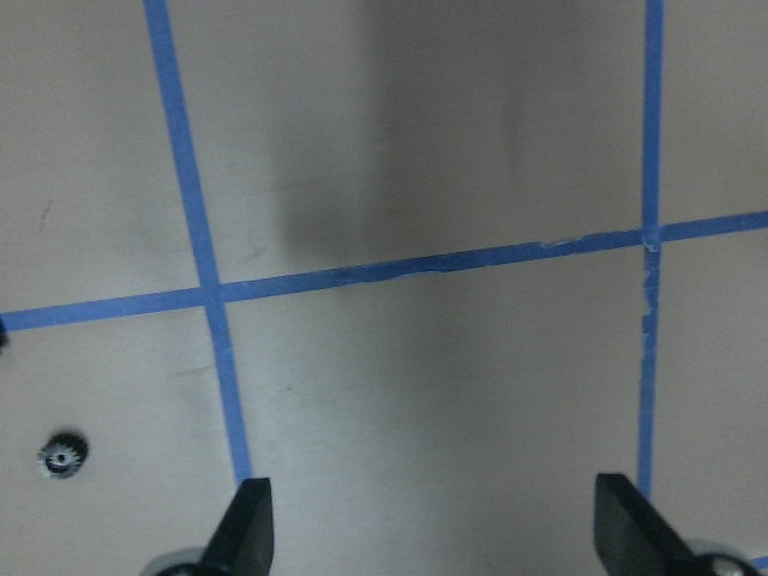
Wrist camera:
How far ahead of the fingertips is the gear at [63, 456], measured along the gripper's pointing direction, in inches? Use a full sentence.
Along the gripper's pointing direction, the gear at [63, 456] lies ahead of the fingertips by 5.4 inches.

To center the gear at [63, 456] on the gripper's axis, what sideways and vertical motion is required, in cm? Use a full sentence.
It's 18.9 centimetres to the left and 4.8 centimetres down in the gripper's frame.

